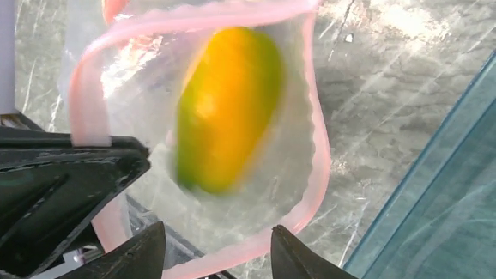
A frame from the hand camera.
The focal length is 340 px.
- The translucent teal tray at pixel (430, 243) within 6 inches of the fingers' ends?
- No.
